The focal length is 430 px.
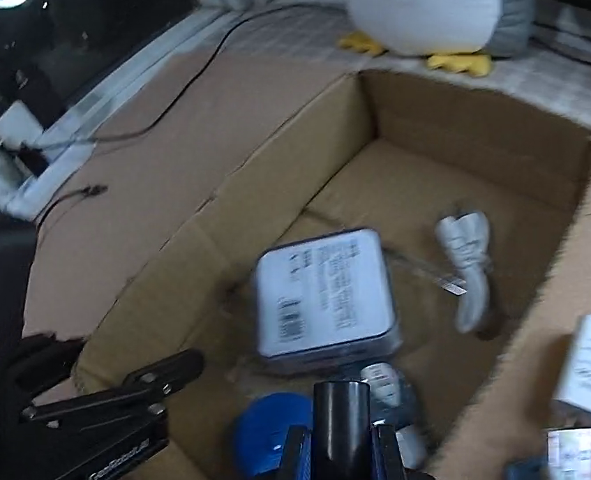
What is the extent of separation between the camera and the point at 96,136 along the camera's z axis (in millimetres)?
499

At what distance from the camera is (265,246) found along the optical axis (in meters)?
0.28

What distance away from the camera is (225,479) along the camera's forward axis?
196 millimetres

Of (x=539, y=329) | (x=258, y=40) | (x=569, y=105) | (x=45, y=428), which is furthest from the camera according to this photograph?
(x=258, y=40)

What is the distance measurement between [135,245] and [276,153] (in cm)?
15.3

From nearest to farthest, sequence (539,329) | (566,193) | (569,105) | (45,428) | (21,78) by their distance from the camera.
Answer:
(45,428), (539,329), (566,193), (569,105), (21,78)

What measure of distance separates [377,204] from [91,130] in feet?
1.38

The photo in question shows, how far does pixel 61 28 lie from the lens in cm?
47.2

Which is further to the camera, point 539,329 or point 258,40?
point 258,40

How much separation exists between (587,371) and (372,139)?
0.708ft

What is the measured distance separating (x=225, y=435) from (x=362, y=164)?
0.20m

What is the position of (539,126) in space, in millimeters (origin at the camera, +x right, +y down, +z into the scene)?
(129, -68, 204)

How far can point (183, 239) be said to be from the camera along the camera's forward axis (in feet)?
0.76

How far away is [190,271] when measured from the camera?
242mm

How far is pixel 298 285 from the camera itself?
219 millimetres

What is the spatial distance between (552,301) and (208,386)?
0.649 ft

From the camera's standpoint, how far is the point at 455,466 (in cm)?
16.8

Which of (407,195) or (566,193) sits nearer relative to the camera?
(566,193)

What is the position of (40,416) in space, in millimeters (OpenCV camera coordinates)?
(-106, 64, 142)

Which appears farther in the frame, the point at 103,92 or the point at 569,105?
the point at 103,92

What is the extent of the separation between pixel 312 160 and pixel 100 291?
0.19 m

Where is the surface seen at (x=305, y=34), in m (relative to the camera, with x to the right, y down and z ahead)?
(0.007, -0.251, 0.480)

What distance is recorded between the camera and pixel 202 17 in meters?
0.60
